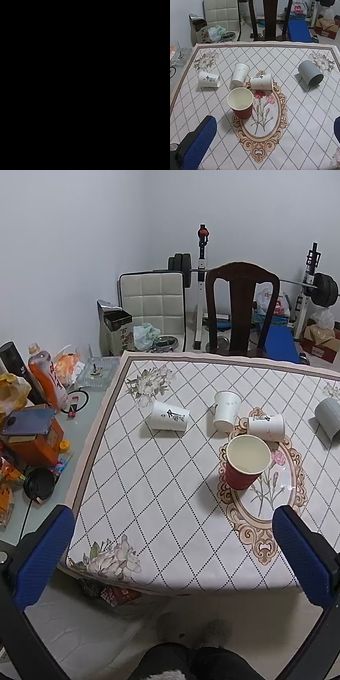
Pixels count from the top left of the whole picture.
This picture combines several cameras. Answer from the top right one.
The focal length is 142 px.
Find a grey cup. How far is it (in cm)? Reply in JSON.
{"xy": [310, 72], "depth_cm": 60.1}
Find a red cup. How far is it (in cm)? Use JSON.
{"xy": [241, 102], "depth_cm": 47.3}
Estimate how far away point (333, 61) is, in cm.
77.4
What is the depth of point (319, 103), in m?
0.588
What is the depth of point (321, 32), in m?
2.216
